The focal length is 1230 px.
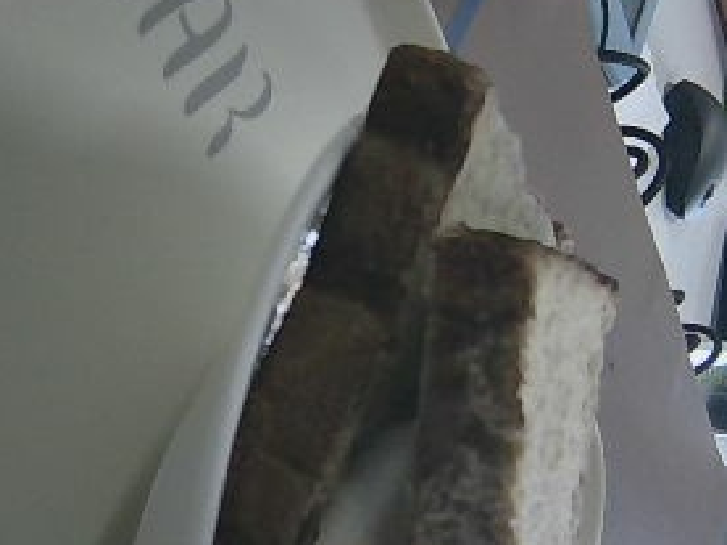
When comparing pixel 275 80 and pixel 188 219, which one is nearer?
pixel 188 219

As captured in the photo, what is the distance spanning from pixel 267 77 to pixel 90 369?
0.082 meters

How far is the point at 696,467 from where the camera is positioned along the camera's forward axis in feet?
2.017

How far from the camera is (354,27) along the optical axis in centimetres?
29.8

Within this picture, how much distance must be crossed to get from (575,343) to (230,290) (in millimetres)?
84

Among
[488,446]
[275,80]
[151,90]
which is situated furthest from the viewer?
[275,80]

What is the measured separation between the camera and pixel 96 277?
21.4cm

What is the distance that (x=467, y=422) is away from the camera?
17.3cm

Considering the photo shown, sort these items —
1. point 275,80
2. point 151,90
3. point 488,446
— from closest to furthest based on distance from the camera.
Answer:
point 488,446 < point 151,90 < point 275,80

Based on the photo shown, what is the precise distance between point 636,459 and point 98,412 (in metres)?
0.349

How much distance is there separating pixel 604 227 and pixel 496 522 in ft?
1.084

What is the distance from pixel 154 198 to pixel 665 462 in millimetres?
389

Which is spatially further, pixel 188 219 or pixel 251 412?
pixel 188 219

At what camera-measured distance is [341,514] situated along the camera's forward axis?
0.188 m

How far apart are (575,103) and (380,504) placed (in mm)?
289

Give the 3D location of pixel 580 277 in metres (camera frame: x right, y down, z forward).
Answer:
(0.033, 0.001, 0.193)

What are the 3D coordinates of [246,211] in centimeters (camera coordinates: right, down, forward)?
(-2.4, -1.3, 25.6)

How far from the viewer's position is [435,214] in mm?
193

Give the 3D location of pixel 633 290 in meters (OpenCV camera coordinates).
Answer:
(0.109, 0.007, 0.521)

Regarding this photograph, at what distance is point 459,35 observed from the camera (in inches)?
14.05

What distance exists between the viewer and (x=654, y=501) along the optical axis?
21.53 inches

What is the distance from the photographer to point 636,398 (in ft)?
1.722
